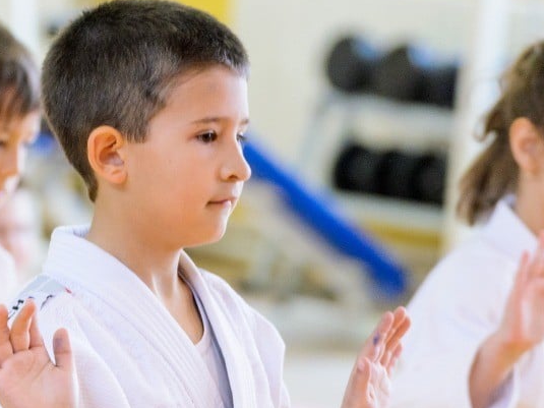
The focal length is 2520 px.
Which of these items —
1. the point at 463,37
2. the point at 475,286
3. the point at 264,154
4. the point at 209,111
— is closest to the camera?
the point at 209,111

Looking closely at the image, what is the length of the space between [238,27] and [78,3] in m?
1.20

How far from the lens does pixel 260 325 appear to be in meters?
3.72

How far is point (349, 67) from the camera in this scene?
12.1 metres

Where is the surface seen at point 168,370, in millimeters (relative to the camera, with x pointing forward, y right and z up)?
(3279, -135, -217)

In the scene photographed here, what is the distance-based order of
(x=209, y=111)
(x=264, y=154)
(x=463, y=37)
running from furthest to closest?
(x=463, y=37)
(x=264, y=154)
(x=209, y=111)

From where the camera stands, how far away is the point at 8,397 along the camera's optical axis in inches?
110

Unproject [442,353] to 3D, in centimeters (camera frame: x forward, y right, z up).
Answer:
(430, 29, -25)

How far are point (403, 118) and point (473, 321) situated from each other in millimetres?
8015

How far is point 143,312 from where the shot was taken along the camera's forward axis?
3.29 m

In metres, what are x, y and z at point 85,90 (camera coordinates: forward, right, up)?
(3.36, -0.25, 0.15)

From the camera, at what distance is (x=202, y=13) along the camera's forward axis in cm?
345

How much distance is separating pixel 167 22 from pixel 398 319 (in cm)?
57

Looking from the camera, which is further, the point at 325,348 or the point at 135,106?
the point at 325,348

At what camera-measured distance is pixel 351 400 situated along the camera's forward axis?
354cm

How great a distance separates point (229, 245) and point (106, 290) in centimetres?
1050

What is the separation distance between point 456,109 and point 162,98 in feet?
28.1

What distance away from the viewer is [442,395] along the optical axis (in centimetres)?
416

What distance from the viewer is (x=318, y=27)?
13.2m

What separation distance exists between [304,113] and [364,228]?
70 centimetres

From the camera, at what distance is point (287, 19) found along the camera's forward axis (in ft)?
43.6

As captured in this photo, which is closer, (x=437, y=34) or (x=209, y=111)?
(x=209, y=111)

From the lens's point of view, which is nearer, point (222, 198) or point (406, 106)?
point (222, 198)
